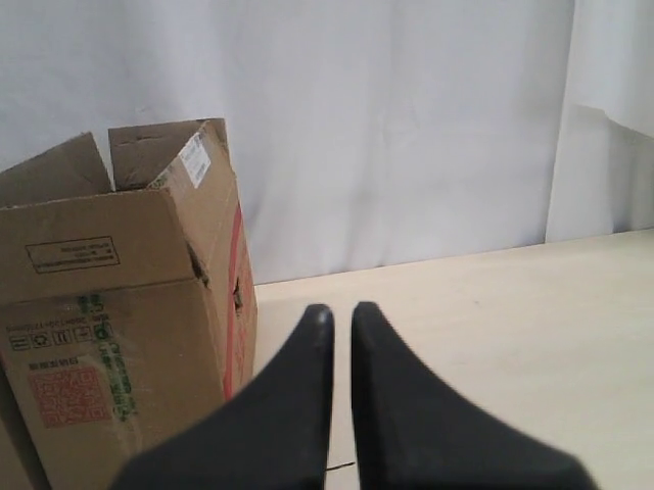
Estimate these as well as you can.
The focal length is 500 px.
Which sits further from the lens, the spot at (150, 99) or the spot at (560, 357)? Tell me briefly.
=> The spot at (150, 99) sits farther back.
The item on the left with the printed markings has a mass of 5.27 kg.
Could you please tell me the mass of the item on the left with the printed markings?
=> Its mass is 5.27 kg.
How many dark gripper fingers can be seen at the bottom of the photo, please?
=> Two fingers.
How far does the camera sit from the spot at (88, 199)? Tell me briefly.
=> The spot at (88, 199) sits about 282 millimeters away.
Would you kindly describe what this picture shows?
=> An opened cardboard box stands on the left of a pale wooden surface in front of a white sheet-like backdrop, with two dark gripper fingers in the foreground.
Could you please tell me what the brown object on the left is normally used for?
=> It is normally used for packing, storing or shipping goods.
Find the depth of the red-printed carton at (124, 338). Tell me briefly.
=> Approximately 329 millimeters.
